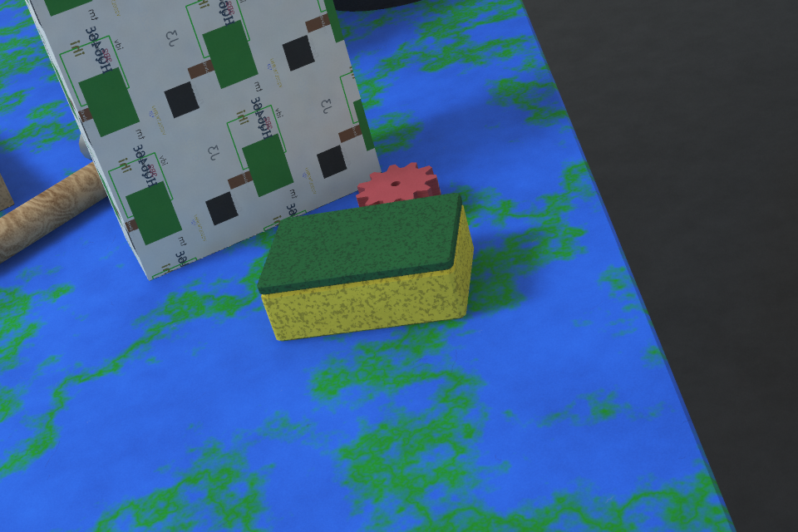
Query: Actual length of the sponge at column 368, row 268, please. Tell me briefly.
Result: The span of the sponge at column 368, row 268 along its longest direction is 11.4 cm.
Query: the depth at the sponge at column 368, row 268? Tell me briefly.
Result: Looking through the camera, the sponge at column 368, row 268 is about 61.3 cm away.
